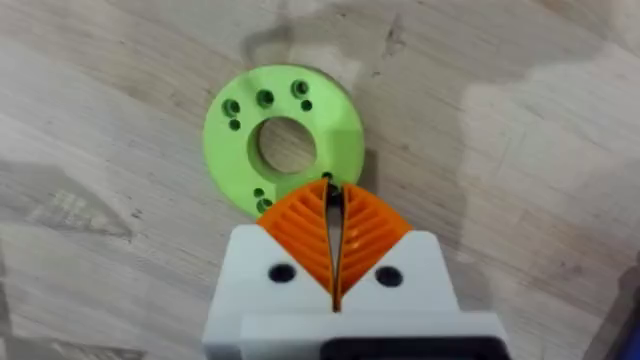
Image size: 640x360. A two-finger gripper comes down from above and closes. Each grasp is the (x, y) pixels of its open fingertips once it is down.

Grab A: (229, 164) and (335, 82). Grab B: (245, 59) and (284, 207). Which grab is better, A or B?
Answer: B

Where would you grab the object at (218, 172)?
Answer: [[216, 70], [287, 136]]

